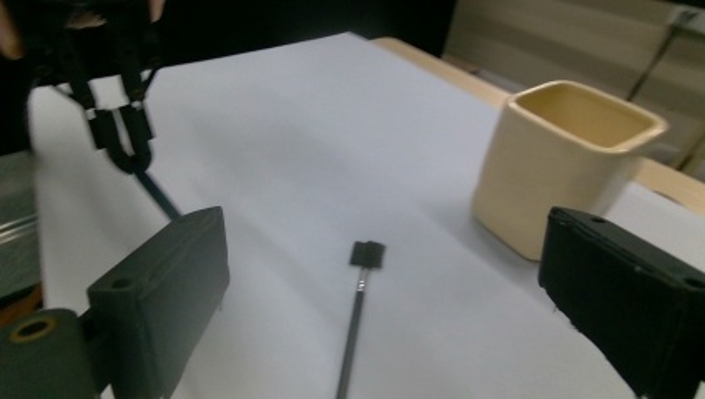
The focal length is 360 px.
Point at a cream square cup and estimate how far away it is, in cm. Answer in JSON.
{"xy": [561, 167], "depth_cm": 22.7}
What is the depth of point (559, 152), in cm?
22.4
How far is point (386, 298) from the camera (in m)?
0.256
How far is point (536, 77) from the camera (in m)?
1.464
